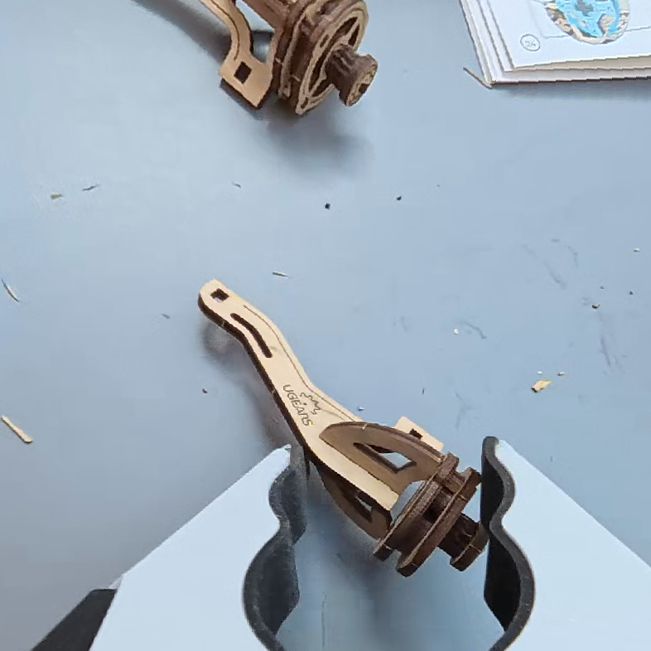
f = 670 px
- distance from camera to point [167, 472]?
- ~160mm
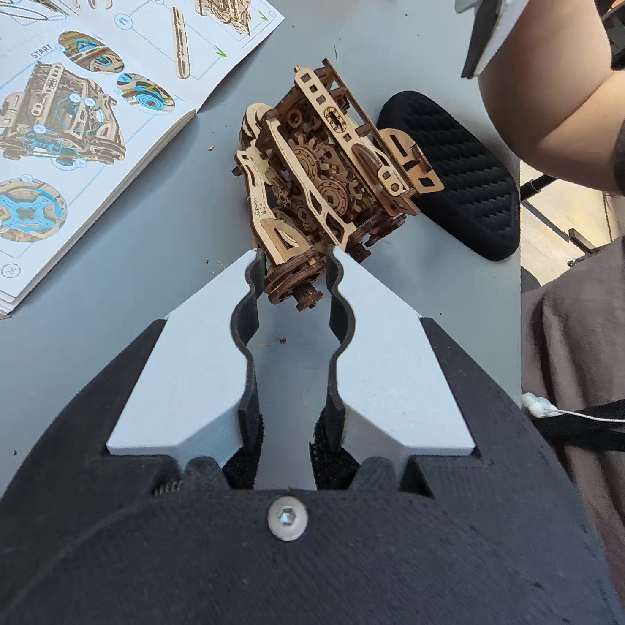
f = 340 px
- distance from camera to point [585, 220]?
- ~2496mm
